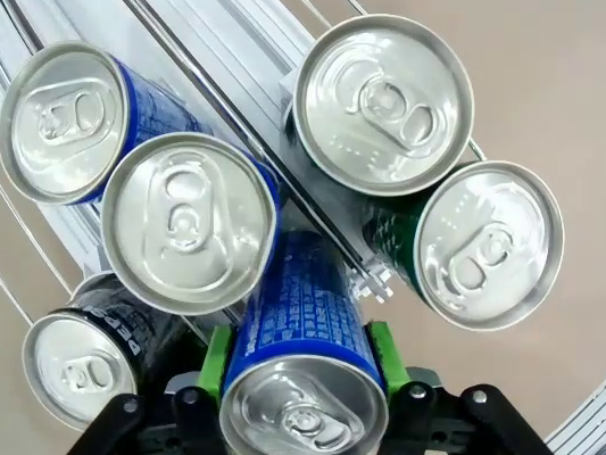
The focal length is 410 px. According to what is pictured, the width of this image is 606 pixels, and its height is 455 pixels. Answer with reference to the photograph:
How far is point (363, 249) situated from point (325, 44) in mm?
160

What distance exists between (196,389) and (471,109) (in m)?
0.11

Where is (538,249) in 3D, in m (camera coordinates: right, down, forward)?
(0.075, 0.008, 0.115)

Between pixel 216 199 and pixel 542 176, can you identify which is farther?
pixel 542 176

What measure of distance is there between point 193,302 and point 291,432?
4.7cm

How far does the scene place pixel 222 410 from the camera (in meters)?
0.10

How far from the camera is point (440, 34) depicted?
24.1 centimetres

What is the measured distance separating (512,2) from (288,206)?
0.22 m

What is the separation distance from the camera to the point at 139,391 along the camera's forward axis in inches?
5.39

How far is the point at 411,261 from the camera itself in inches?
4.48

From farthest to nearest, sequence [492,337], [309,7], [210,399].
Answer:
[492,337] → [309,7] → [210,399]

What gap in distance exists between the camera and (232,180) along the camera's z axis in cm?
11.1

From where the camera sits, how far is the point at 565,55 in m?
0.24

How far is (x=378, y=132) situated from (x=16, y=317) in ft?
0.99

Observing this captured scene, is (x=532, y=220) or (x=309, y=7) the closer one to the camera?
(x=532, y=220)

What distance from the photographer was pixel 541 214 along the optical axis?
4.50 inches

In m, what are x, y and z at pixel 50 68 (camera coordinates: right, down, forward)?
(-0.081, -0.050, 0.106)

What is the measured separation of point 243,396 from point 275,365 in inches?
0.55

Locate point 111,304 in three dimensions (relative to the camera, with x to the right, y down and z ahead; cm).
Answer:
(-7.8, 3.2, 15.3)

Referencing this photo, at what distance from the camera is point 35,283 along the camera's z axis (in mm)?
255

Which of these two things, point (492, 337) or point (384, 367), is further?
point (492, 337)

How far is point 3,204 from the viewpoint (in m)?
0.25

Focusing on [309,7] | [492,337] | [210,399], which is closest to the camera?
[210,399]
